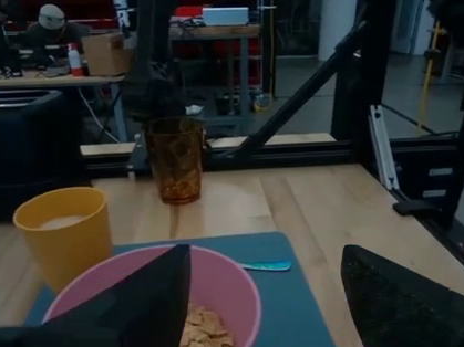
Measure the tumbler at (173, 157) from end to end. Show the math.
Physical size ≈ 14.4 cm
Edge pixels: (173, 116), (173, 204)
Apparent size = 204 − 116 = 88 px
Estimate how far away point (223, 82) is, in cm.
344.8
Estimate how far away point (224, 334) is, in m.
0.294
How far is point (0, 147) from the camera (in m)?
0.464
